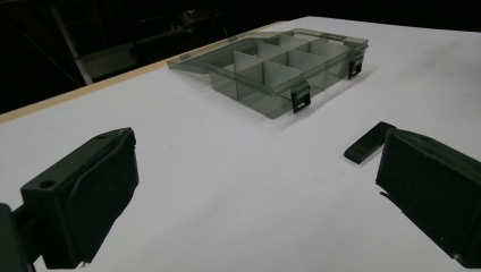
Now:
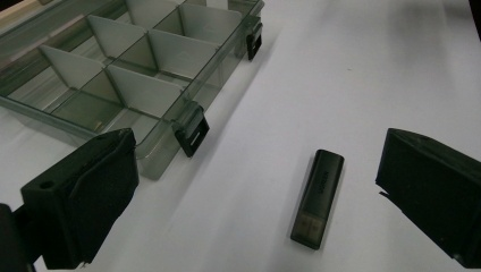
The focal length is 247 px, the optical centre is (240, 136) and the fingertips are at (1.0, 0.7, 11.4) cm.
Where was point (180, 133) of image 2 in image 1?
[295, 94]
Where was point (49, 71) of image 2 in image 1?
[230, 65]
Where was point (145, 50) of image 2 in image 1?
[283, 61]
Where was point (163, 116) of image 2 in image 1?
[288, 81]
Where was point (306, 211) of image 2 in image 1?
[358, 143]
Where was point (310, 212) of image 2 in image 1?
[361, 143]
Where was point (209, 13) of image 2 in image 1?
[328, 46]
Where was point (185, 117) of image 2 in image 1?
[299, 87]
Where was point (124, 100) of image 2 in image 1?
[264, 83]
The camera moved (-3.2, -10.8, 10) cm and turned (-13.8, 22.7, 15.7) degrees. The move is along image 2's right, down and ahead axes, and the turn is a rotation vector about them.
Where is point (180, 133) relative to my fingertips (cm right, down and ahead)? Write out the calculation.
Match in image 1: (295, 94)
Lens distortion: small
Without the rotation = (295, 94) rotated by (13.8, -22.7, -15.7) degrees = (174, 28)
Parallax in y = 28 − 133 = -105 px
Pixels from centre = 28 − 136 = -108 px
Depth = (focal length × move down − pixels from centre × move ahead) ÷ parallax = (247 × (-10.8) − (-108) × 10) ÷ (-105) = (-2667.6 − (-1080)) ÷ (-105) = -1587.6 ÷ (-105) = 15.1 cm
Right of the camera = (x − centre x) × depth ÷ focal length = (180 − 240) × 15.1 ÷ 247 = -3.7 cm
Down from the camera = (y − centre y) × depth ÷ focal length = (133 − 136) × 15.1 ÷ 247 = -0.2 cm
From the fingertips = (right, down, depth) − fingertips = (-3.7, -0.2, 15.1) − (1.0, 0.7, 11.4) = (-4.7, -0.9, 3.7) cm
Between the fingers? no
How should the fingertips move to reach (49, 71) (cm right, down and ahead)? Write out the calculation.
Match in image 1: (230, 65)
Lens distortion: small
Without the rotation = (230, 65) rotated by (13.8, -22.7, -15.7) degrees = (83, 2)
Parallax in y = 2 − 71 = -69 px
Pixels from centre = 2 − 136 = -134 px
Depth = (focal length × move down − pixels from centre × move ahead) ÷ parallax = (247 × (-10.8) − (-134) × 10) ÷ (-69) = (-2667.6 − (-1340)) ÷ (-69) = -1327.6 ÷ (-69) = 19.2 cm
Right of the camera ≈ -15.0 cm
Down from the camera ≈ -5.1 cm
From the fingertips = (right, down, depth) − fingertips = (-15.0, -5.1, 19.2) − (1.0, 0.7, 11.4) = (-16.0, -5.8, 7.8) cm
Between the fingers? no
